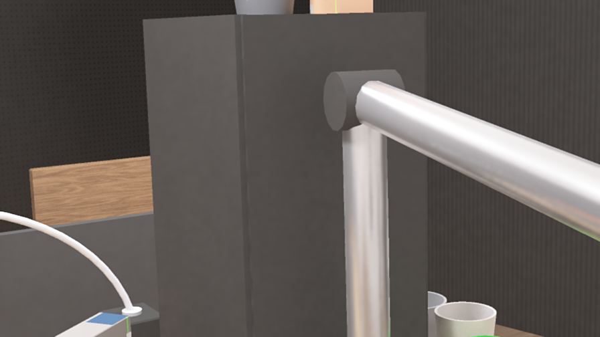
If I'm looking through this camera, how far away is pixel (110, 210) in centimeters?
267.9
distance from camera to pixel (376, 67) in centimeters?
92.9
camera to pixel (435, 333) distance pls
In centimeters, please.
113.9
From the camera's point of view, is pixel (394, 88) more than 200 cm away?
no
Give me the range from the camera to pixel (187, 25). In centimeters, please.
89.3
farther from camera: pixel (17, 289) or pixel (171, 209)?
pixel (17, 289)
